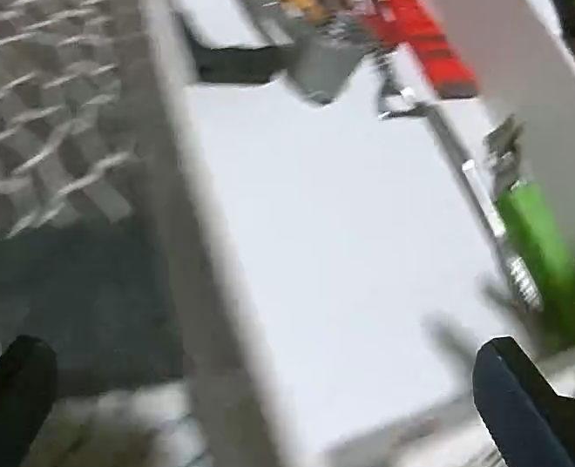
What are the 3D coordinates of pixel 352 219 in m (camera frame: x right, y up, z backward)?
(0.041, 0.008, -0.337)

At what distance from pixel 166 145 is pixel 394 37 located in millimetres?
282

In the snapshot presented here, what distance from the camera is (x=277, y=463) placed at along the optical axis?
0.157 m

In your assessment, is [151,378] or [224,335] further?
[151,378]

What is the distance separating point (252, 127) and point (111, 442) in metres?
0.206

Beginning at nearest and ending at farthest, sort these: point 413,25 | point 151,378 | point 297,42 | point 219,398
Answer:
point 219,398
point 151,378
point 297,42
point 413,25

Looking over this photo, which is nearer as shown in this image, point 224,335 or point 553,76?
point 224,335

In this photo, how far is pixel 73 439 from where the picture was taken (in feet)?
0.746

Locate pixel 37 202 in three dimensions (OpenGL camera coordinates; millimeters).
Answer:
(-135, 15, -268)

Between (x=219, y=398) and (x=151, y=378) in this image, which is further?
(x=151, y=378)

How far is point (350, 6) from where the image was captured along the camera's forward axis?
411 millimetres

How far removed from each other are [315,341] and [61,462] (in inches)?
5.84

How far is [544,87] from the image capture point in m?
0.379

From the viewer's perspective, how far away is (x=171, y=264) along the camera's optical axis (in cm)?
25.8

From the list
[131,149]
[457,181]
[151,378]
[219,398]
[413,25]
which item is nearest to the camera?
[219,398]

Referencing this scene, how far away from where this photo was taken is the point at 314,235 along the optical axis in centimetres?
32.1

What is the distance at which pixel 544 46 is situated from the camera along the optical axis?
0.369 m

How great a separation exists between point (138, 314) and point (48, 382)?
167 mm

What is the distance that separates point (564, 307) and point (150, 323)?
28.6 centimetres

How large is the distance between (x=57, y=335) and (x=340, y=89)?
9.50 inches

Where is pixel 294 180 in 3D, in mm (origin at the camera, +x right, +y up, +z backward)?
(4, 33, -332)

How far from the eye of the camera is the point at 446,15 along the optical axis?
1.492ft

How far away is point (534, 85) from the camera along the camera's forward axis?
38.6 centimetres
